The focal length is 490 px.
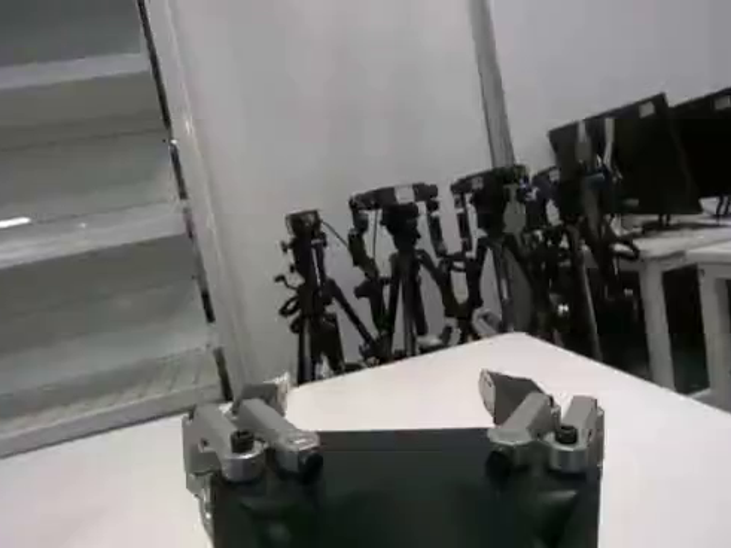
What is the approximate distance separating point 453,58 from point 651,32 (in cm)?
90.2

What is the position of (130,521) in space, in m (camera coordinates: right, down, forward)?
(-0.209, 0.219, 0.434)

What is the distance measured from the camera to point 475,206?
1406mm

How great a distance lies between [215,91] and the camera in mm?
1614

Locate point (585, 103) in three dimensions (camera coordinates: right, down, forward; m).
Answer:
(0.889, -0.686, 1.972)

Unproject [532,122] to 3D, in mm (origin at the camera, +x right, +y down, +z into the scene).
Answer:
(653, -590, 1921)

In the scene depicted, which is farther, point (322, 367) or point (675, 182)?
point (675, 182)

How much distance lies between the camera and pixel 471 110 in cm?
186.6

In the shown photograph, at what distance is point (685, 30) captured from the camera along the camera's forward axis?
2056 mm

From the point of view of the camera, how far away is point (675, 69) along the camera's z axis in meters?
2.057

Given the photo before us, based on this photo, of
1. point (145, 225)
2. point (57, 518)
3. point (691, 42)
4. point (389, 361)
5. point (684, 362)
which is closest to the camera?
point (57, 518)

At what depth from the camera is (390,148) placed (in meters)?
1.789

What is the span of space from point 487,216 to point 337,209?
57.2 cm

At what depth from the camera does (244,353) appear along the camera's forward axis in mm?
1634

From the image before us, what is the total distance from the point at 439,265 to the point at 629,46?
1.390m

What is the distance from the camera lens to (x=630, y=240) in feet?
4.183

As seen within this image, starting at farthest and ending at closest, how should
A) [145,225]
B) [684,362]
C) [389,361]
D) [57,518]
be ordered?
[684,362]
[389,361]
[145,225]
[57,518]

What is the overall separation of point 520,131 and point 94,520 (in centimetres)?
186.2

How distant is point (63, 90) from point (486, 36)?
144.4 centimetres

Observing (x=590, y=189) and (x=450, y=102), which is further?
(x=450, y=102)

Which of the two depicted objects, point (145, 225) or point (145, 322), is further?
point (145, 322)

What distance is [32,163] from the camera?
1335mm

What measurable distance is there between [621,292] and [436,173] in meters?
0.799
